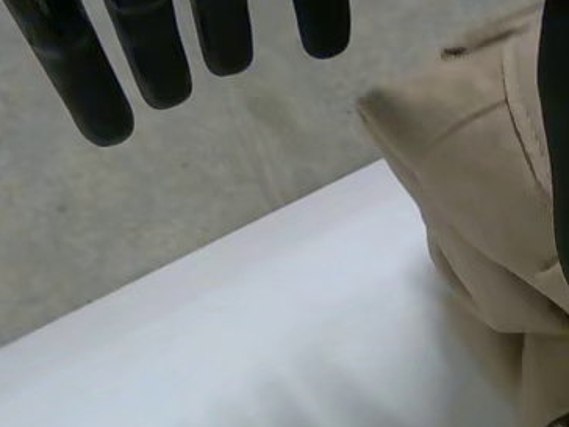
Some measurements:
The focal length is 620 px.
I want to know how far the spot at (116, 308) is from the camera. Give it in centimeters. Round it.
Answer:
I'd say 58 centimeters.
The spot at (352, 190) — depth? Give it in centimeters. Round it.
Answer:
Maybe 63 centimeters.
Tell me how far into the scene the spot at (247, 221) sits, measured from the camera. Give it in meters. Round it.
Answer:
That's 0.69 meters.
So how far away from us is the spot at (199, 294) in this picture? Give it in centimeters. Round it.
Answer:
It's 51 centimeters away.
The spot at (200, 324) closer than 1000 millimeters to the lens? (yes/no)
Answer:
yes
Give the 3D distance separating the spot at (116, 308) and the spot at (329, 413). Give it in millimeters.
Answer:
356 millimeters
